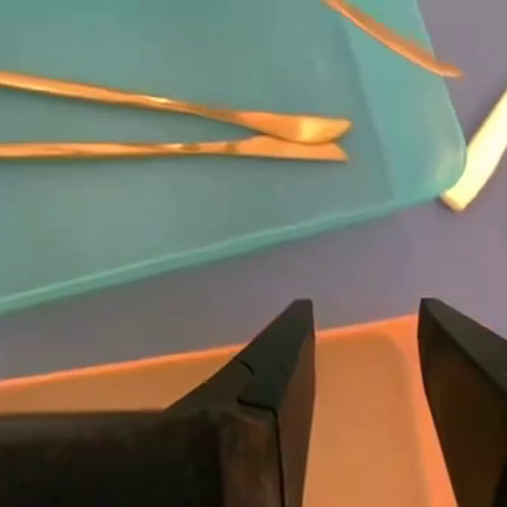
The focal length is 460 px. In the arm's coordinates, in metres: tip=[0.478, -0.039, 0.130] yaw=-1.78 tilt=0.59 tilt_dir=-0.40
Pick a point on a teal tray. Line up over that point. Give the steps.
Teal tray: at (2, 237)
Going straight down, the gripper lands at: (306, 343)
Gap right in the picture ~ -0.149 m
Gap up in the picture ~ 0.048 m
Picture right, in the arm's axes = (cos(yaw), sin(yaw)) = (cos(-1.78), sin(-1.78)) = (-0.208, -0.978)
Picture up, in the arm's axes = (-sin(yaw), cos(yaw)) = (0.978, -0.208)
Move = gap right * picture right + gap up * picture up = -0.149 * (-0.208, -0.978) + 0.048 * (0.978, -0.208) = (0.078, 0.136) m
New position = tip + move = (0.478, -0.039) + (0.078, 0.136) = (0.556, 0.097) m
Distance to move = sqrt(0.078**2 + 0.136**2) = 0.157 m
Lined up before the move (within 0.02 m)? 0.157 >= 0.02, so no
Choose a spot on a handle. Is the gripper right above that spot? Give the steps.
Handle: at (486, 147)
Going straight down, the gripper lands at: (306, 343)
Gap right in the picture ~ 0.099 m
Gap up in the picture ~ 0.109 m
Picture right, in the arm's axes = (cos(yaw), sin(yaw)) = (cos(-1.78), sin(-1.78)) = (-0.208, -0.978)
Picture up, in the arm's axes = (-sin(yaw), cos(yaw)) = (0.978, -0.208)
Move = gap right * picture right + gap up * picture up = 0.099 * (-0.208, -0.978) + 0.109 * (0.978, -0.208) = (0.086, -0.119) m
New position = tip + move = (0.478, -0.039) + (0.086, -0.119) = (0.564, -0.158) m
Distance to move = sqrt(0.086**2 + (-0.119)**2) = 0.147 m
Lined up (within 0.02 m)? 0.147 >= 0.02, so no
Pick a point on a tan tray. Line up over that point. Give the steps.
Tan tray: at (373, 462)
Going straight down, the gripper lands at: (306, 343)
Gap right in the picture ~ 0.035 m
Gap up in the picture ~ -0.058 m
Picture right, in the arm's axes = (cos(yaw), sin(yaw)) = (cos(-1.78), sin(-1.78)) = (-0.208, -0.978)
Picture up, in the arm's axes = (-sin(yaw), cos(yaw)) = (0.978, -0.208)
Move = gap right * picture right + gap up * picture up = 0.035 * (-0.208, -0.978) + (-0.058) * (0.978, -0.208) = (-0.064, -0.022) m
New position = tip + move = (0.478, -0.039) + (-0.064, -0.022) = (0.414, -0.061) m
Distance to move = sqrt((-0.064)**2 + (-0.022)**2) = 0.068 m
Lined up before the move (within 0.02 m)? 0.068 >= 0.02, so no
